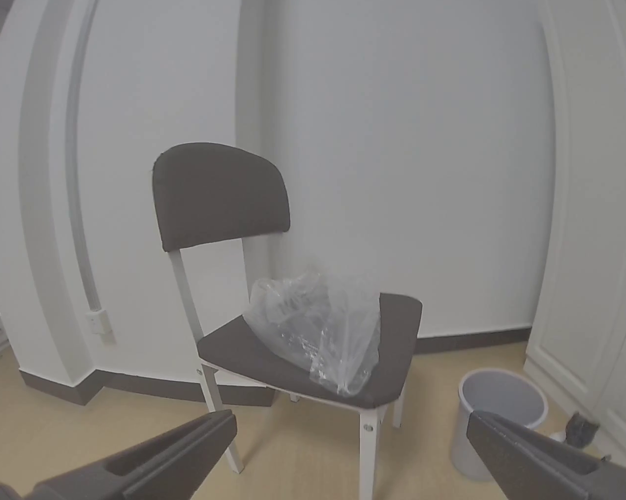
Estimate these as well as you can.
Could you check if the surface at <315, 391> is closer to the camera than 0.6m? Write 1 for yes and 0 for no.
1

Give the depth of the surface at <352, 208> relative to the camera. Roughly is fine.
About 0.94m.

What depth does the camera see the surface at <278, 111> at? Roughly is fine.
About 0.90m.

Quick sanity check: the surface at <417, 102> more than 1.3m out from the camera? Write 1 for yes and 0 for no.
0

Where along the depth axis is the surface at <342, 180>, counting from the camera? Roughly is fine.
About 0.93m.

